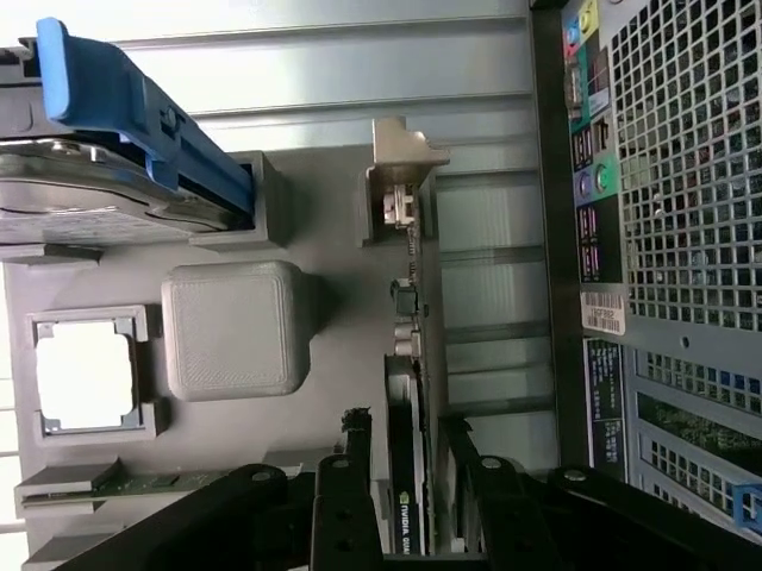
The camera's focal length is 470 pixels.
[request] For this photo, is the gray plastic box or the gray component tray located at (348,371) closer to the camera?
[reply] The gray plastic box.
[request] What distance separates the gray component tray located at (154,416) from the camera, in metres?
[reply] Roughly 0.223 metres.
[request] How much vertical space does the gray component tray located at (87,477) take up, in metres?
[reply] Its top is 0.037 metres up.
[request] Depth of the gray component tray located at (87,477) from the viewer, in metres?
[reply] Its depth is about 0.214 metres.
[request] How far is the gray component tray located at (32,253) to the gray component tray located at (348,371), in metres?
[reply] Roughly 0.148 metres.
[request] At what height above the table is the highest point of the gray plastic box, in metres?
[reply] Its top is 0.148 metres up.
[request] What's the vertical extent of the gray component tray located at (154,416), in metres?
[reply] It stands 0.025 metres high.
